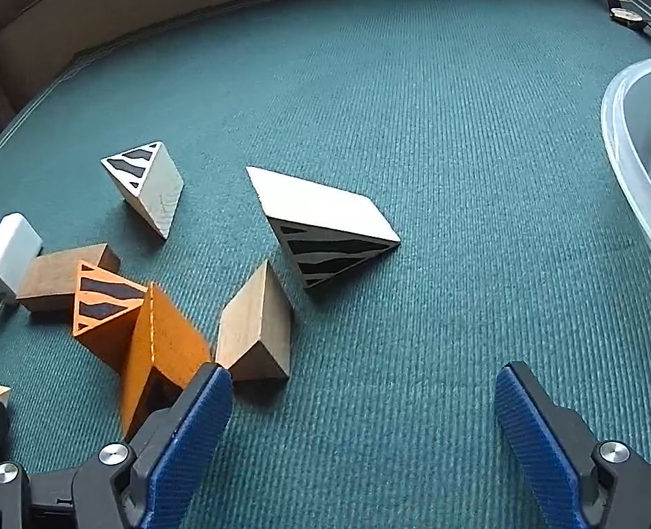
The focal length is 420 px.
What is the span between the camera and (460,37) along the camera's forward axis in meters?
0.267

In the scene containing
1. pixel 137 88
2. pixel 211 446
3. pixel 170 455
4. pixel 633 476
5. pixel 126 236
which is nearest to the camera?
pixel 633 476

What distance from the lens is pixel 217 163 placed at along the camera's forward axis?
225mm

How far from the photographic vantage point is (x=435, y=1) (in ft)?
1.058

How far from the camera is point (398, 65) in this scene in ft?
0.833

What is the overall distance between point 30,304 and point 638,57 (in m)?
0.420

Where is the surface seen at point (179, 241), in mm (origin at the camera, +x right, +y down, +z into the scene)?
(-70, -10, 193)

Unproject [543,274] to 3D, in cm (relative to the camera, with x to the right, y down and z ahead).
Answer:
(7.9, 0.4, 13.9)

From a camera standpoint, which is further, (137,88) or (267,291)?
(137,88)

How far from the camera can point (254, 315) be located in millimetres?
127

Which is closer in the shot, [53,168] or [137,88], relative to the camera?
[53,168]

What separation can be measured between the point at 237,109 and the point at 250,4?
261 millimetres

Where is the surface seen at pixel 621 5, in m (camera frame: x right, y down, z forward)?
(0.285, -0.258, 0.281)

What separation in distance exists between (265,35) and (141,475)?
36.6cm

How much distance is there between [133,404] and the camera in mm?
120

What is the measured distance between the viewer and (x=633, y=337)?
0.375 ft

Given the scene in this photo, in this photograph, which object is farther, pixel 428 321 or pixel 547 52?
pixel 547 52

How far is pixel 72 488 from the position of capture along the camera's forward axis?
2.56 inches

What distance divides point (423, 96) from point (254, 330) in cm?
17.1

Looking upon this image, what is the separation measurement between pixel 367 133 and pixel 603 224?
0.408 ft

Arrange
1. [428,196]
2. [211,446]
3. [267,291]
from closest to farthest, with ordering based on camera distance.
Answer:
[211,446] < [267,291] < [428,196]

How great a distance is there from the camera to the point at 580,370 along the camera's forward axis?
0.114m

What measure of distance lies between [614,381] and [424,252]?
0.278 feet
